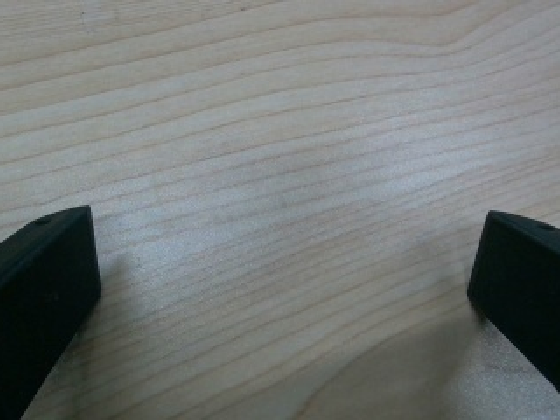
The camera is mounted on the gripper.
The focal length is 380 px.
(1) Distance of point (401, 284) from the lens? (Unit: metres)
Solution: ~0.126 metres
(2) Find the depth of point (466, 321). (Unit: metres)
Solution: ~0.125 metres
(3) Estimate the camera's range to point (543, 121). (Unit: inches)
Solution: ~6.1 inches
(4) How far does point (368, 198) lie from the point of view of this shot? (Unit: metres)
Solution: ~0.135 metres
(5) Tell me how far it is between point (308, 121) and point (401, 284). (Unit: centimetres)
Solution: ~6.6 centimetres
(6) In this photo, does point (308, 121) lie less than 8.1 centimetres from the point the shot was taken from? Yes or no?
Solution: No
